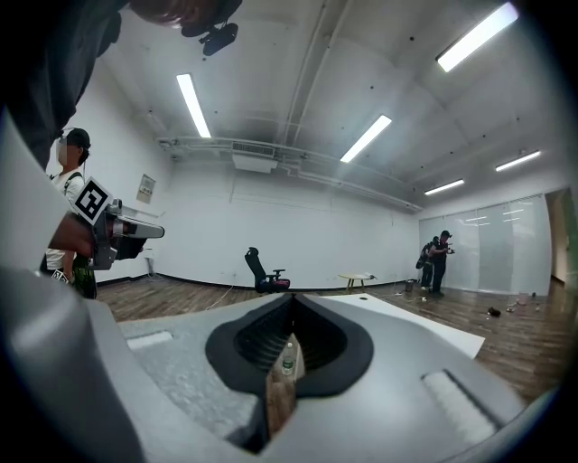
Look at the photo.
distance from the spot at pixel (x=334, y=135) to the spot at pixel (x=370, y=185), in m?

Roughly 1.91 m.

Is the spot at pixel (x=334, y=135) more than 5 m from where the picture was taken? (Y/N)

N

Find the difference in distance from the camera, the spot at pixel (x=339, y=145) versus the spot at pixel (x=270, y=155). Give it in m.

Around 0.36 m deeper.

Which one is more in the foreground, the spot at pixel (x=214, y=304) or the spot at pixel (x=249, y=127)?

The spot at pixel (x=214, y=304) is the nearer one.

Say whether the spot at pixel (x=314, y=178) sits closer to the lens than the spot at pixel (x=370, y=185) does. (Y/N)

Y

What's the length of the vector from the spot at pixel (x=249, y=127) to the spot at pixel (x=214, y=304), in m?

Roughly 3.22 m.

